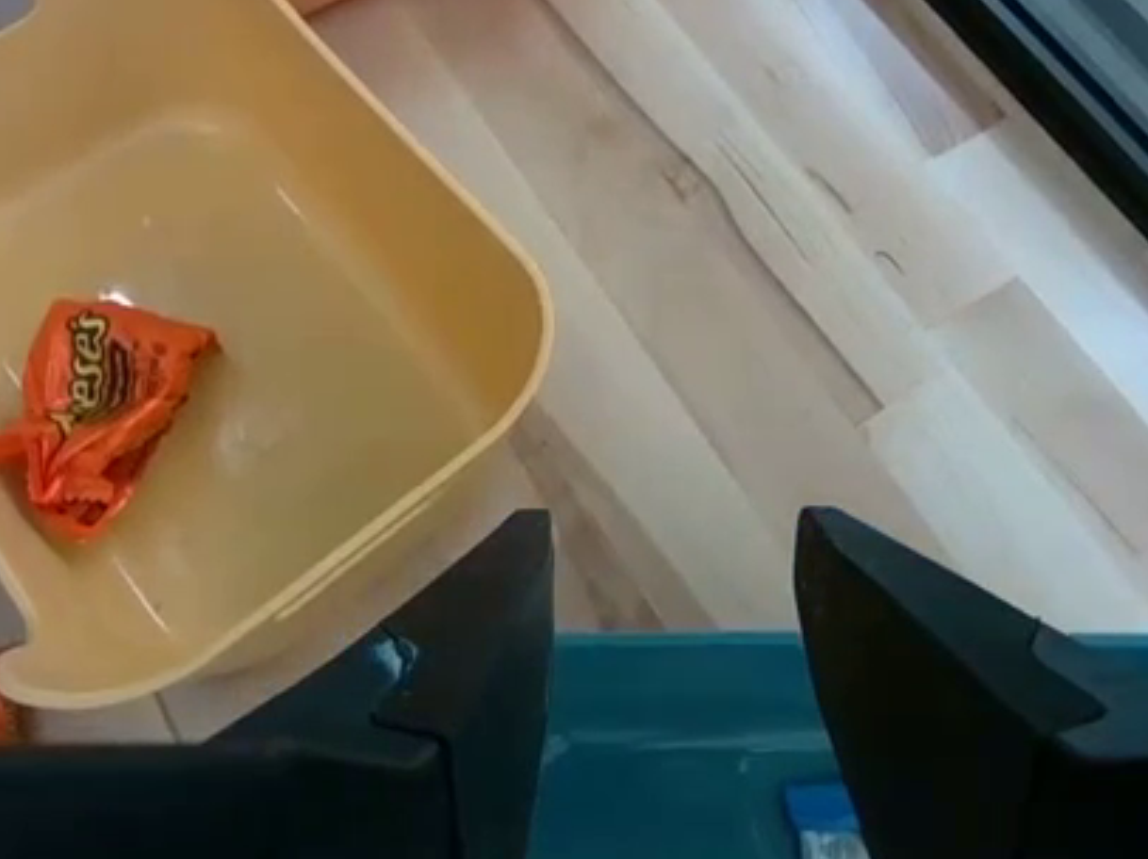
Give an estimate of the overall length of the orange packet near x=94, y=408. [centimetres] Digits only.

6.4

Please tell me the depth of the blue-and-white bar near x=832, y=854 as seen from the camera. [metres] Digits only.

0.241

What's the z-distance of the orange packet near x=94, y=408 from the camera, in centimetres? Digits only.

26.0

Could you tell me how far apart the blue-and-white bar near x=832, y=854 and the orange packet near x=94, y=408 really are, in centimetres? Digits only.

23.7

